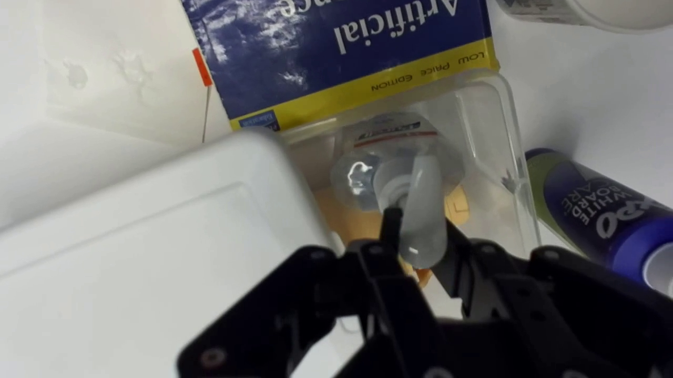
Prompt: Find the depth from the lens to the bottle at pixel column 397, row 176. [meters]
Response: 0.172

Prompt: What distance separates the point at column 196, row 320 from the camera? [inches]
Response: 8.8

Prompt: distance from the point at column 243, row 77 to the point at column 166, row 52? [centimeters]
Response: 7.8

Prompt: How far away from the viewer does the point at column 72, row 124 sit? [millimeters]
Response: 307

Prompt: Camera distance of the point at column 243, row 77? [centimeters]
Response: 25.6

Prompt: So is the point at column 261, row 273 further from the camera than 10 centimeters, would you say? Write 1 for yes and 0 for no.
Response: 1

